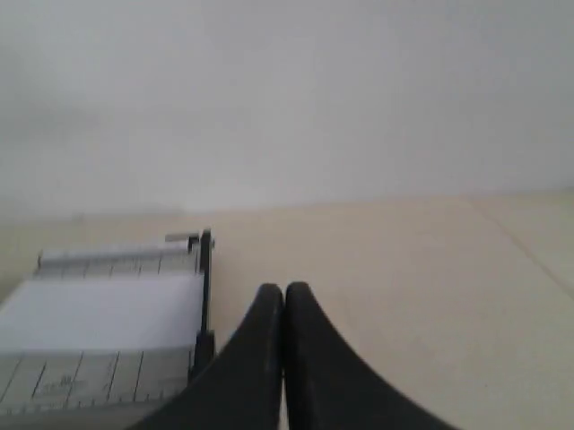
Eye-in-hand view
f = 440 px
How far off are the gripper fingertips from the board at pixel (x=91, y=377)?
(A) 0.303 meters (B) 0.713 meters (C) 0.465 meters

(A)

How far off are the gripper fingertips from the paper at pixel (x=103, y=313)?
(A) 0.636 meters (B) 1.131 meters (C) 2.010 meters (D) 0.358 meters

(D)

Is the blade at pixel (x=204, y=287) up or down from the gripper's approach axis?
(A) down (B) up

(A)

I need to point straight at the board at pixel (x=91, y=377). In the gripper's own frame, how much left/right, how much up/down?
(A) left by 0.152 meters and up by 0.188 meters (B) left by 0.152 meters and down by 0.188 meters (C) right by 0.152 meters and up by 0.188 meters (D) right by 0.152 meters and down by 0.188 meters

(B)

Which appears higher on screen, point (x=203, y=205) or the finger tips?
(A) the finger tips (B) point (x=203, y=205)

(B)

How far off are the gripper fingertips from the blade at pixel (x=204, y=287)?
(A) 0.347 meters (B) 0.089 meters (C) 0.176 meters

(A)

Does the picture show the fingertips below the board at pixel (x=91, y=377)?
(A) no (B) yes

(A)

